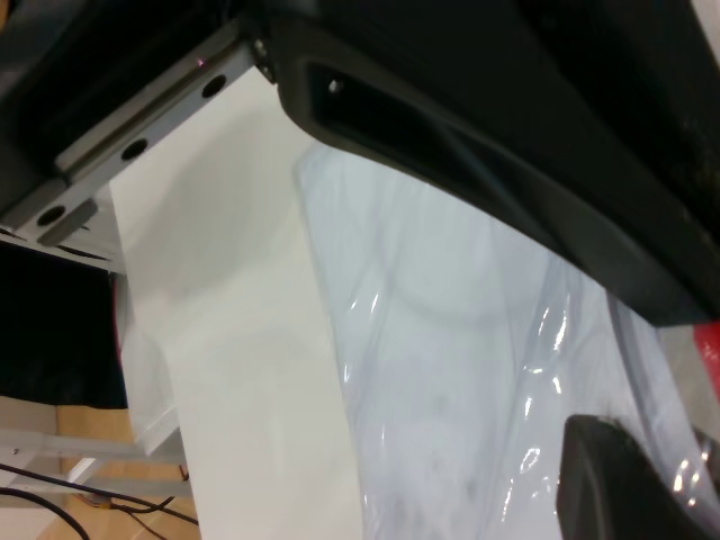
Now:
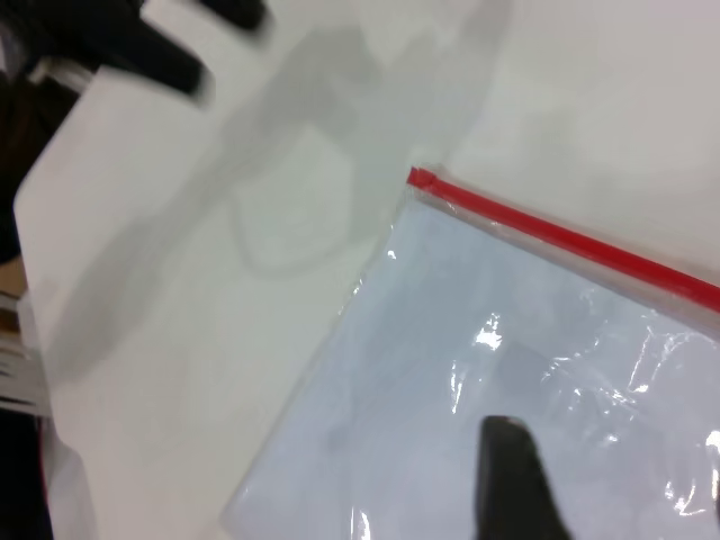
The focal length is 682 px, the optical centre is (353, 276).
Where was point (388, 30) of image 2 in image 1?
out of view
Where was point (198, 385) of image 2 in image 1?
[304, 286]
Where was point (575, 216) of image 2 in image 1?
out of view
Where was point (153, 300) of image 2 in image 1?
[247, 171]
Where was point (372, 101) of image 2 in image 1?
out of view
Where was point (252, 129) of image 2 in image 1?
out of view
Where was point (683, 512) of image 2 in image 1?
out of view
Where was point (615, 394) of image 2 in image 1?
out of view
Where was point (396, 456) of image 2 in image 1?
hidden
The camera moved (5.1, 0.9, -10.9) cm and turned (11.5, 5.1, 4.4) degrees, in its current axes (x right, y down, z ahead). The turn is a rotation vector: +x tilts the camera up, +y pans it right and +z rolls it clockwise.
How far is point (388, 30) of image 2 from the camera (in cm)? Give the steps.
Match in image 1: out of view, so can't triangulate
Depth: about 47.4 cm
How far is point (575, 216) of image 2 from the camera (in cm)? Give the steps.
Match in image 1: out of view, so can't triangulate
Depth: about 32.8 cm
